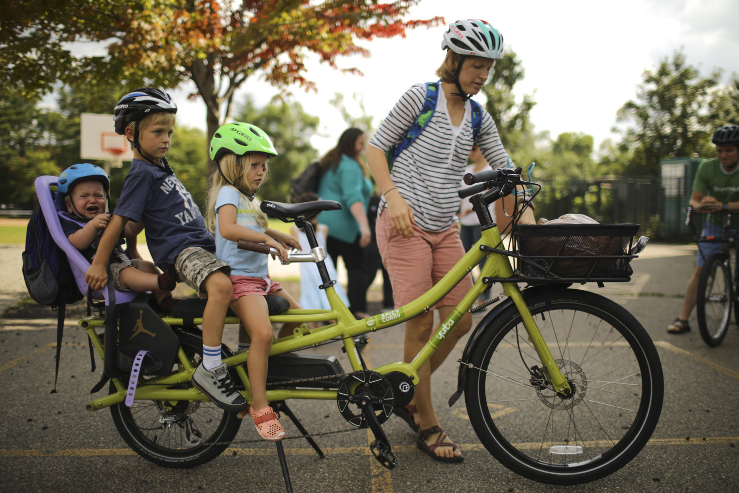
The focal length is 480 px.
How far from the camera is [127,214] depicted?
2320mm

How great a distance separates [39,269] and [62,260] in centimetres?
10

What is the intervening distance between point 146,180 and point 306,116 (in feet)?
216

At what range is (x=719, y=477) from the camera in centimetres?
244

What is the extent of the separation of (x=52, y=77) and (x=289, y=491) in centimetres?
533

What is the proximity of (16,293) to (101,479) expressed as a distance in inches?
226

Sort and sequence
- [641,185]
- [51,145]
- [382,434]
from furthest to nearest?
[641,185] → [51,145] → [382,434]

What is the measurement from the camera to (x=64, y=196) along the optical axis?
2.54 metres

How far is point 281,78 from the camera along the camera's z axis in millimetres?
6520

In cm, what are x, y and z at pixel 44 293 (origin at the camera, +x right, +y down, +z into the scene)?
(-160, 23, 238)

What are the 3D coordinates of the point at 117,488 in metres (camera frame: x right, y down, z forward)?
(-1.24, 1.19, 2.38)

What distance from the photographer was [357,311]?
5543 millimetres

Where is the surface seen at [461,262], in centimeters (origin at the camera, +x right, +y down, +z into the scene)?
(47, 8, 246)

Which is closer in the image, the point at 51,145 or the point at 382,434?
the point at 382,434

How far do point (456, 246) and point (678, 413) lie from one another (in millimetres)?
1904

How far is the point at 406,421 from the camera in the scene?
2.97 metres

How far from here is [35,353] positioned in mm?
4340

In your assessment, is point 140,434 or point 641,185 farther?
point 641,185

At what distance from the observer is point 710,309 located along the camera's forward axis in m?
5.50

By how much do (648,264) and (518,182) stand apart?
985 centimetres

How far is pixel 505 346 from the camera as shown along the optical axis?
4.70 m

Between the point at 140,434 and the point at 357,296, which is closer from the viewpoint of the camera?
the point at 140,434

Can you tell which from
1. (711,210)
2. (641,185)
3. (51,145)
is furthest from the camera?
(641,185)
